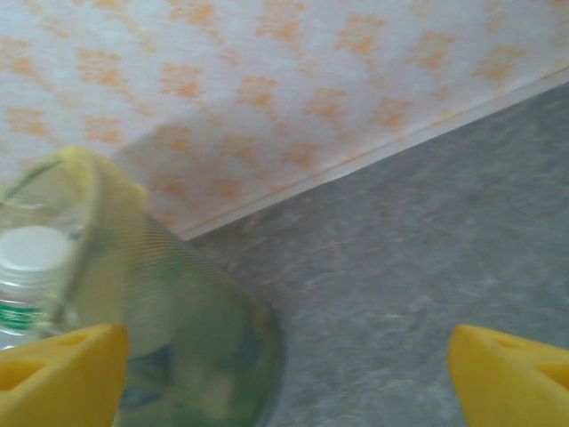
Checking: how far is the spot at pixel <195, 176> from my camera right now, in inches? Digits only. 22.1
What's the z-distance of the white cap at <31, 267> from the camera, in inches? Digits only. 7.4
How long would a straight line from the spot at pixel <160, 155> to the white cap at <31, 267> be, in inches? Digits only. 14.0
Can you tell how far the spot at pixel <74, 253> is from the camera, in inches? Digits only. 7.5
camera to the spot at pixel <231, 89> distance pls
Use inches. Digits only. 17.6
